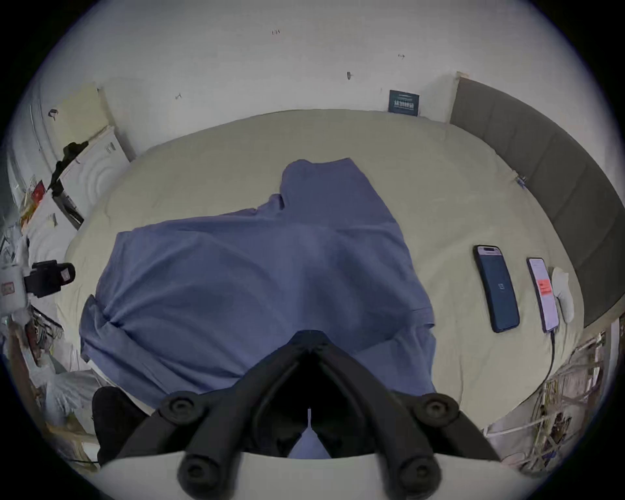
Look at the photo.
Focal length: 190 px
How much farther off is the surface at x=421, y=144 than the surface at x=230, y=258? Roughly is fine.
21cm

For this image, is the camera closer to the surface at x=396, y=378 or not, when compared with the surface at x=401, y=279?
yes

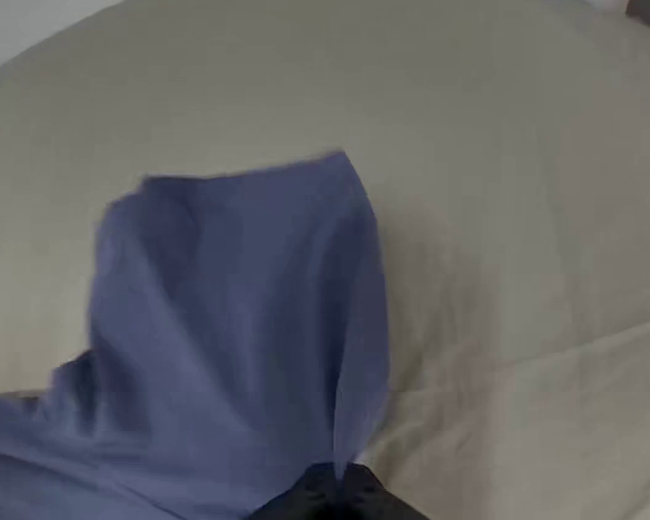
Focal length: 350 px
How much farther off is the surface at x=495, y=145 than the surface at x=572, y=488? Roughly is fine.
10cm

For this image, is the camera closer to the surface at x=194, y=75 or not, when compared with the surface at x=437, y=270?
no

